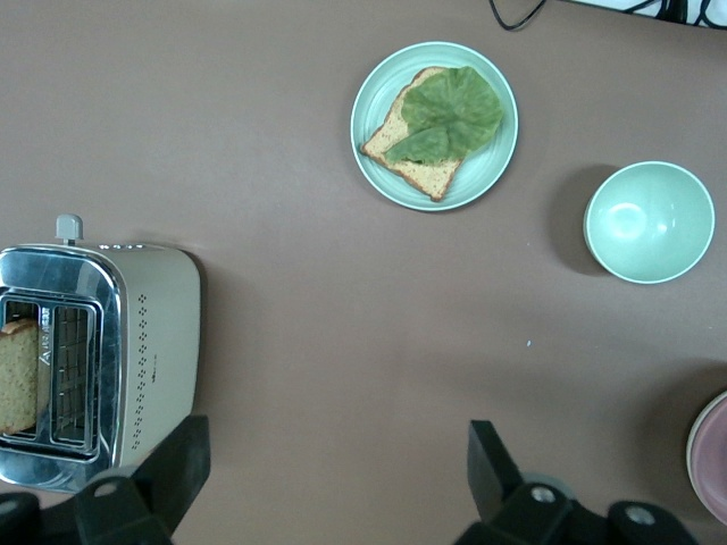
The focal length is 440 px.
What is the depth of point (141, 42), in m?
0.572
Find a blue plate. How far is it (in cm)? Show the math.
Position in the image: (485, 165)
Edge pixels: (434, 42), (434, 210)
Span in pixels = 210 - 42 = 168 px
True span ≈ 20.2 cm
Depth = focal length · true span / span in pixels = 440 · 20.2 / 168 = 52.9 cm
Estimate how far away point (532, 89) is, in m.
0.530
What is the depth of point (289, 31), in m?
0.553
